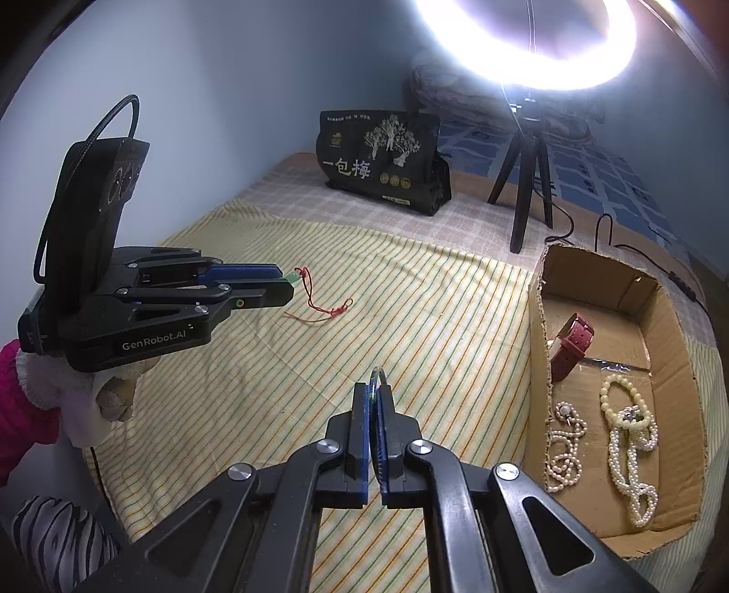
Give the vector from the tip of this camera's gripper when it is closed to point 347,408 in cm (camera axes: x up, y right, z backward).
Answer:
(-3.7, -1.6, -8.7)

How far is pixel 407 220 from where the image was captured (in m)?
0.381

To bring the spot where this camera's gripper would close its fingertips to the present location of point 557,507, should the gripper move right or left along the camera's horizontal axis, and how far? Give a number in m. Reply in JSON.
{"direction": "right", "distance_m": 0.045}

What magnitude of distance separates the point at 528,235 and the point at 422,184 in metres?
0.170

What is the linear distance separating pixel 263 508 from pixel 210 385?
0.753ft

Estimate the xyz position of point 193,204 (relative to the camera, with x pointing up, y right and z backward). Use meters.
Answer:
(0.229, -0.352, -0.458)

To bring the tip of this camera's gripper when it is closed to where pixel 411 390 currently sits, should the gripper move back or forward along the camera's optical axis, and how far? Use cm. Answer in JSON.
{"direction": "forward", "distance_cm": 9.0}

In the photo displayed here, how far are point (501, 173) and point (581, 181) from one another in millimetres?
426

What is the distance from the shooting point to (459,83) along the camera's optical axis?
2.393 ft

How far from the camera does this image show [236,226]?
423 mm

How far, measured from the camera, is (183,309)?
11.6 cm

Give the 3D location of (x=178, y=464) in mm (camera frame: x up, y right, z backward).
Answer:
(-136, -175, -190)

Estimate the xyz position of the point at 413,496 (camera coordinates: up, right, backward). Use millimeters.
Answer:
(-45, 12, -60)

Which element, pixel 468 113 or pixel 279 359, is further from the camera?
pixel 468 113

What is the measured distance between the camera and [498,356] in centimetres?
22.8

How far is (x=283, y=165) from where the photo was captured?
585 millimetres

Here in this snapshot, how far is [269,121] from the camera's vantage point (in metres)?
0.509

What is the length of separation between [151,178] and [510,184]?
67.7cm

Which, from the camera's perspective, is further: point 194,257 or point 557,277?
point 557,277

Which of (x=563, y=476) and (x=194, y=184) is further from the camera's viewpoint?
(x=194, y=184)

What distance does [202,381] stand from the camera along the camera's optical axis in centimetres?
24.6

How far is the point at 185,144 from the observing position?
1.243 feet

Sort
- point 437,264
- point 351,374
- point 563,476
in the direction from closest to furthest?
point 563,476, point 351,374, point 437,264

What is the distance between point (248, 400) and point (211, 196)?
0.472m

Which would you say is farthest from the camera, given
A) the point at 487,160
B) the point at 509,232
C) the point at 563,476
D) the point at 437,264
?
the point at 487,160

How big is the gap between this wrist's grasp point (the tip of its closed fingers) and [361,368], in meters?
0.109

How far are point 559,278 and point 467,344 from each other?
5.02 inches
